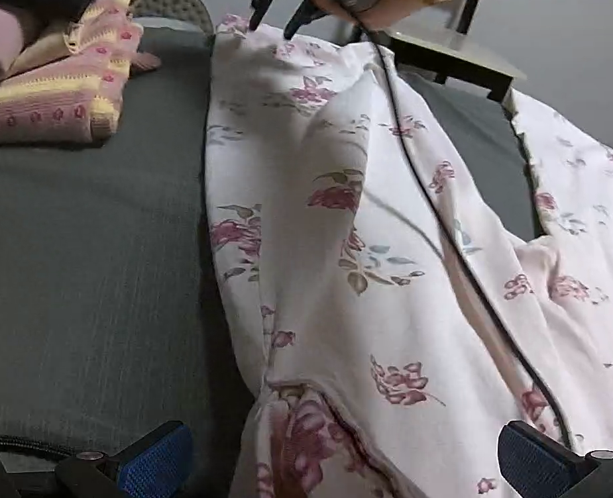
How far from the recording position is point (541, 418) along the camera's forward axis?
0.642ft

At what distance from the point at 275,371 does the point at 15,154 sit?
8.92 inches

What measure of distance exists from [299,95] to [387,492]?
35.1 cm

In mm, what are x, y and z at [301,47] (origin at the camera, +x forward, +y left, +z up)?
(487, 8, 211)

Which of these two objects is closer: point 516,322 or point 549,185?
point 516,322

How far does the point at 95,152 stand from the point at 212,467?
0.211 metres

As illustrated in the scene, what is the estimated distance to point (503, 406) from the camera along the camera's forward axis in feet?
0.638

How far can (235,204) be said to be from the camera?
0.826 feet

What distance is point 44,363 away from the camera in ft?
0.531

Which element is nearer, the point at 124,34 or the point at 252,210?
the point at 252,210

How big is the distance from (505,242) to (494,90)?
113.8 centimetres

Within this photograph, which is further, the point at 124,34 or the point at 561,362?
the point at 124,34

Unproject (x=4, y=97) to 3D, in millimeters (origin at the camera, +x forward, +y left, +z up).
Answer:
(258, 190, 100)

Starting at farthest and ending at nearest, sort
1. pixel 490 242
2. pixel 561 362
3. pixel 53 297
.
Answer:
1. pixel 490 242
2. pixel 561 362
3. pixel 53 297

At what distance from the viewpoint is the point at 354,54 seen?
0.510 metres

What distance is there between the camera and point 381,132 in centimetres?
32.7

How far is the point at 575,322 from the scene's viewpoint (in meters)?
0.252

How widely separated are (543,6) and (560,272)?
65.89 inches

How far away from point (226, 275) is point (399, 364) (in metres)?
0.080

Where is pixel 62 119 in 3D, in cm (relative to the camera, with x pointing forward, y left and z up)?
(27.0, 14.9, 8.2)

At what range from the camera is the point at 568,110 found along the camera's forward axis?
1.799 metres

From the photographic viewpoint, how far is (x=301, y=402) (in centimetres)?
13.0

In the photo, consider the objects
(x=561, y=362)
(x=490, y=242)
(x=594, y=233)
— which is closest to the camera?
(x=561, y=362)
